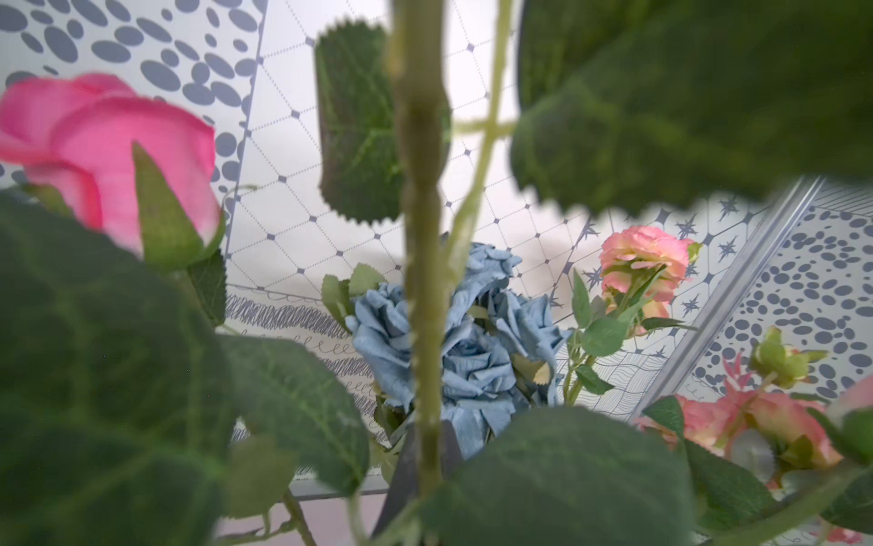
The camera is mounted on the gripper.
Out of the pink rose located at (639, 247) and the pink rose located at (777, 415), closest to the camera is the pink rose located at (777, 415).
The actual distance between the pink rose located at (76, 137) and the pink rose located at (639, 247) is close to thirty-five centimetres.
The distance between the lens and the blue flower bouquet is twenty-one centimetres.
